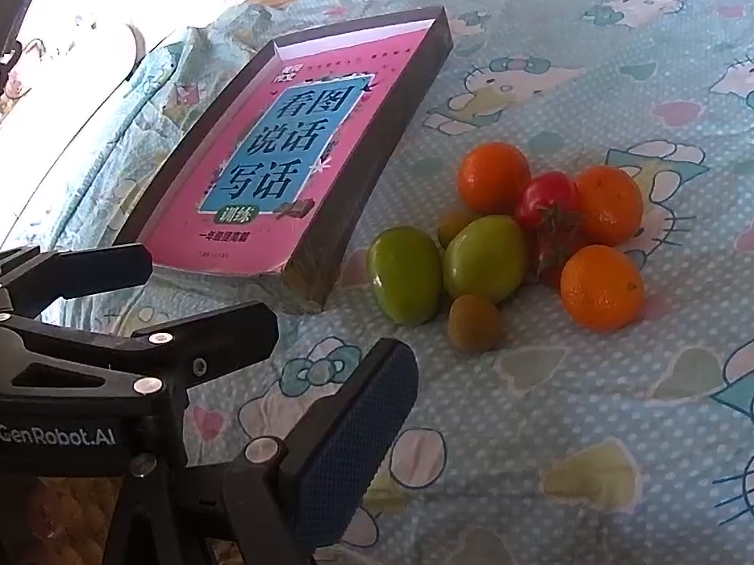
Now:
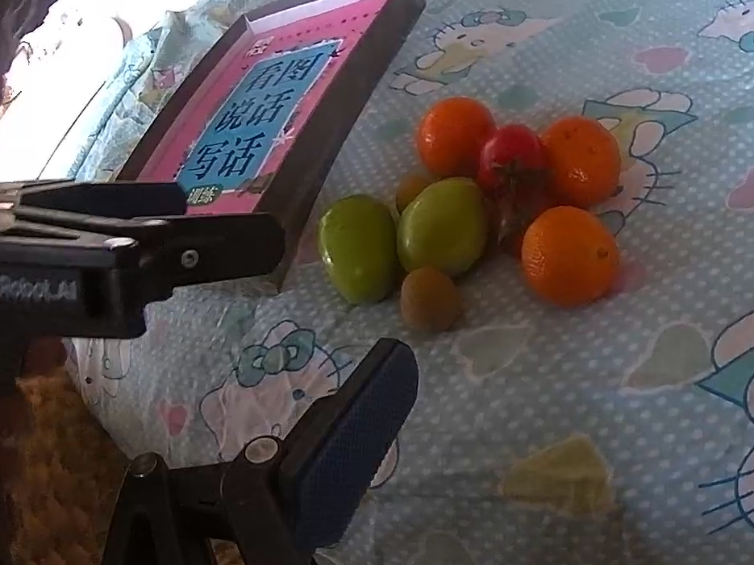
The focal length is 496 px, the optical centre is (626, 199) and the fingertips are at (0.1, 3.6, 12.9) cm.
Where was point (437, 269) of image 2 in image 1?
[482, 296]
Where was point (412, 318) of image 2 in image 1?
[459, 339]
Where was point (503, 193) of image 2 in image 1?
[542, 231]
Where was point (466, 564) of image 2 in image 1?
[502, 558]
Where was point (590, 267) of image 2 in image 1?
[621, 298]
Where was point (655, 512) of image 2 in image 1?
[675, 505]
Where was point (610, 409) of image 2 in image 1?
[638, 418]
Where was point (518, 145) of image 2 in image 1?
[557, 190]
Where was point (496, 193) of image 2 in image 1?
[536, 231]
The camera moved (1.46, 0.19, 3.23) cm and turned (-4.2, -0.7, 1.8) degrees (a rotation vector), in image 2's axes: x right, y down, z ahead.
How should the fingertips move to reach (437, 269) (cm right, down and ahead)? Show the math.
In image 1: (482, 296)
Lens distortion: too large to triangulate
Depth ≈ 19.5 cm
Right of the camera ≈ -7.9 cm
Down from the camera ≈ 2.9 cm
Offset = (right, down, depth) − fingertips = (-7.9, 2.9, 19.5) − (0.1, 3.6, 12.9) = (-8.0, -0.7, 6.6) cm
If I closed now, would that point be between the fingertips? no
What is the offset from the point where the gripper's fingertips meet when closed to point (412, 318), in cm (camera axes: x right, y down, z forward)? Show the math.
In image 1: (459, 339)
Lens distortion: too large to triangulate
Depth ≈ 18.4 cm
Right of the camera ≈ -8.7 cm
Down from the camera ≈ 4.9 cm
Offset = (right, down, depth) − fingertips = (-8.7, 4.9, 18.4) − (0.1, 3.6, 12.9) = (-8.8, 1.3, 5.5) cm
If I closed now, would that point be between the fingertips? no
